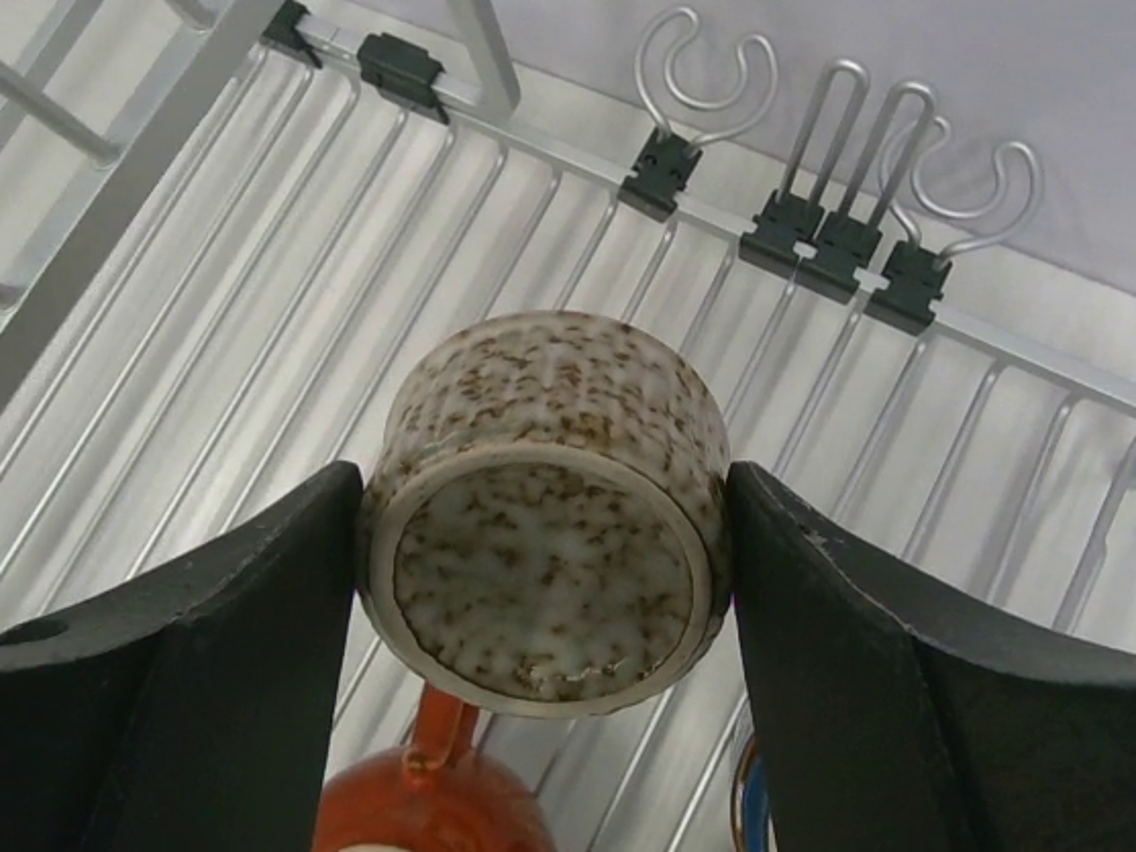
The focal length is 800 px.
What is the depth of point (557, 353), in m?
0.133
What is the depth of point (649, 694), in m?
0.136
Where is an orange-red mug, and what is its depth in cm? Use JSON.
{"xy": [429, 795], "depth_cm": 20.9}
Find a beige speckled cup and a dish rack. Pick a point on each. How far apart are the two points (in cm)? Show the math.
Beige speckled cup: at (547, 545), depth ≈ 13.5 cm
Dish rack: at (196, 331), depth ≈ 35.4 cm
Difference across the image ≈ 16.8 cm
Depth difference = 35.4 − 13.5 = 21.9 cm
Straight-line distance = √(difference across the image² + depth difference²) = √(16.8² + 21.9²) = 27.6 cm
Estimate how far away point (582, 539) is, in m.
0.134
